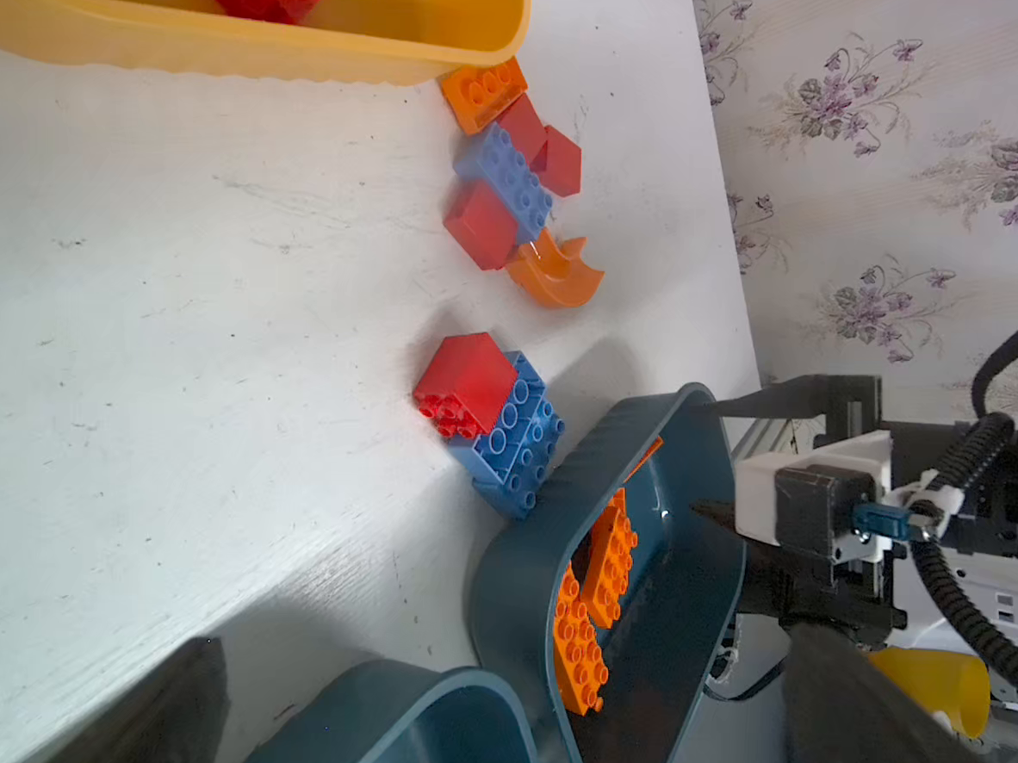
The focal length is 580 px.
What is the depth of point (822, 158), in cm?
68.7
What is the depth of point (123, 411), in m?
0.202
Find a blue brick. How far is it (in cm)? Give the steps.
Position in the image: (492, 162)
Edges: (473, 143), (545, 225)
Size in pixels = sqrt((545 - 473)^2 + (225 - 143)^2) = 109 px
True size ≈ 6.5 cm
Depth = focal length * true size / size in pixels = 580 * 6.5 / 109 = 34.6 cm
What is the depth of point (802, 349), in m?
0.768
